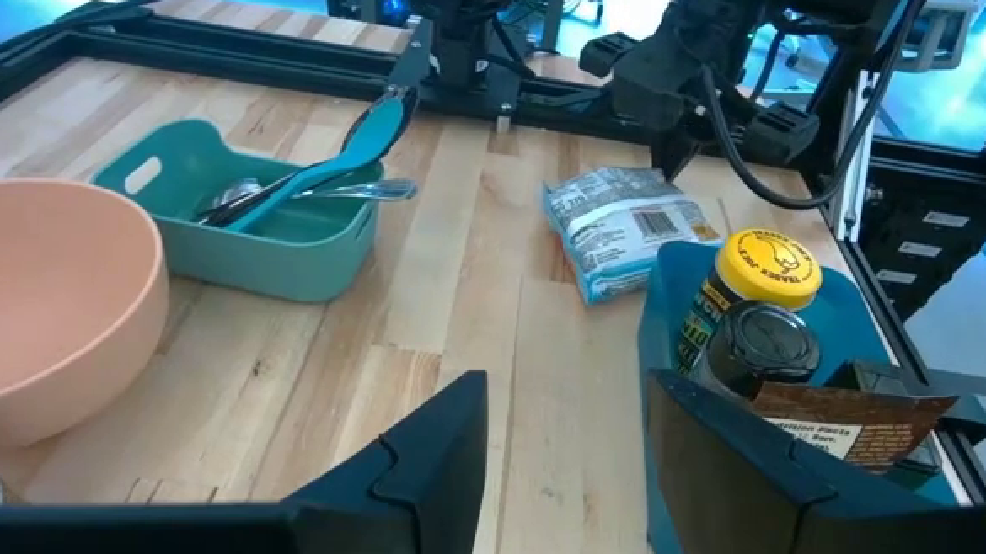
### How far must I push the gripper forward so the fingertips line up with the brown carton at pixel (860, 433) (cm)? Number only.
9

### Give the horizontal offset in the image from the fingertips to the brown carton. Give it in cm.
right 12

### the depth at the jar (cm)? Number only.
25

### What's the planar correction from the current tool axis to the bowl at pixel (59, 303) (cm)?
left 27; down 5

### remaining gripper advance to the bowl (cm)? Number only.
18

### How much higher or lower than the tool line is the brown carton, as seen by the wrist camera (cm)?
down 7

